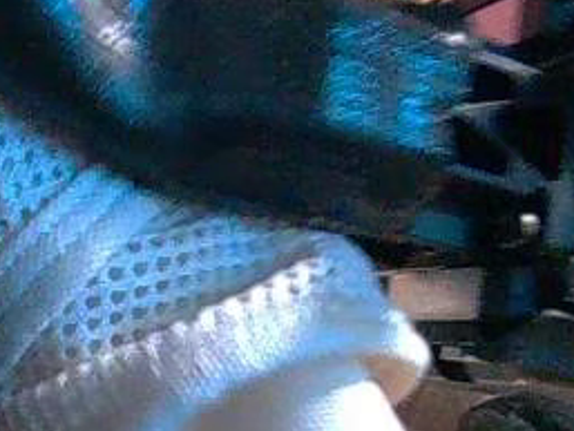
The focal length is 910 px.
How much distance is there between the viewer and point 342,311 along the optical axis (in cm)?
10.0

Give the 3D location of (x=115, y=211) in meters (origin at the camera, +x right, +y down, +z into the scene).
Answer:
(-0.018, -0.001, 0.094)

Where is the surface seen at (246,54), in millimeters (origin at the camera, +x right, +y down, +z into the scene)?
(-4, -16, 92)

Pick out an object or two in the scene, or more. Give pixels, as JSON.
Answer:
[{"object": "mesh garment", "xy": [88, 387]}]

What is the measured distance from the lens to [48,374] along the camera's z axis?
92 millimetres

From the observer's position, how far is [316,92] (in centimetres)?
9.4

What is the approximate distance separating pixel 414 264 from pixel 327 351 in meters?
0.024

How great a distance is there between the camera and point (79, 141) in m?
0.092

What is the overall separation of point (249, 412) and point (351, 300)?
17 mm

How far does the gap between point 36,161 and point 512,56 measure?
55 mm

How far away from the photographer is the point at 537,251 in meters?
0.114

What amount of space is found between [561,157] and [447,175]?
16 millimetres

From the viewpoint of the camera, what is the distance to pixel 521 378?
127mm

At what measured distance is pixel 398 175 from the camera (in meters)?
0.101

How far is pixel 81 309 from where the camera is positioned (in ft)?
0.304
